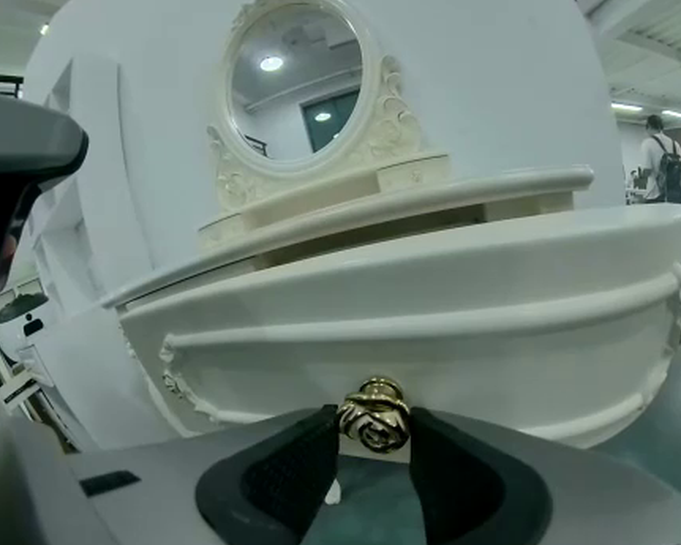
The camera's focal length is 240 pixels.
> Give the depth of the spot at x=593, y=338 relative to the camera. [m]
0.066 meters
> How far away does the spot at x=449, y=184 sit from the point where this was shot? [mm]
230 millimeters
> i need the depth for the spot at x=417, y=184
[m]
0.500 meters
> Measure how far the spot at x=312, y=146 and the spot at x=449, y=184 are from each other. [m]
0.590 meters
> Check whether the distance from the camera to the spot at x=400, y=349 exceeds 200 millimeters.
no
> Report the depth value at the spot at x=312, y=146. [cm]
70.0 centimeters
